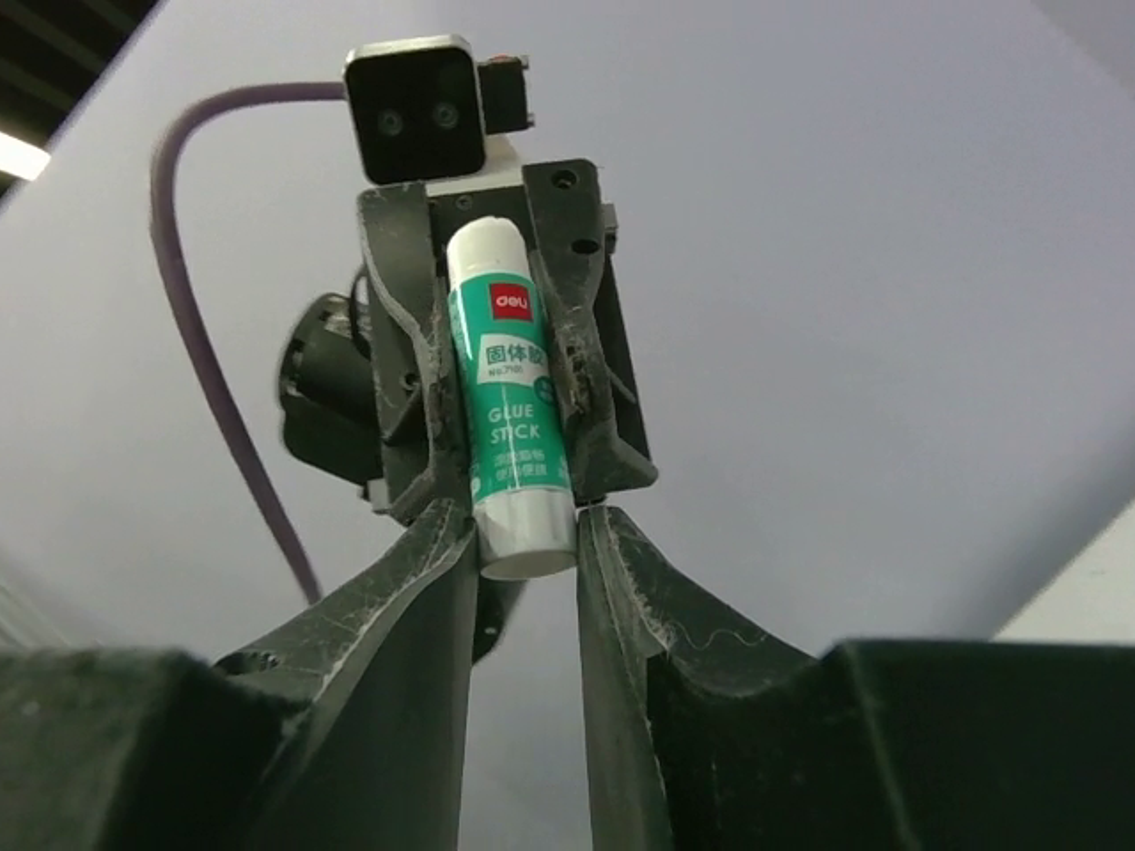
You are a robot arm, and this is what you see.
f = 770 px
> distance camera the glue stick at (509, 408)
5.7 inches
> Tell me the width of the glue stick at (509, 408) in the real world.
0.7 inches
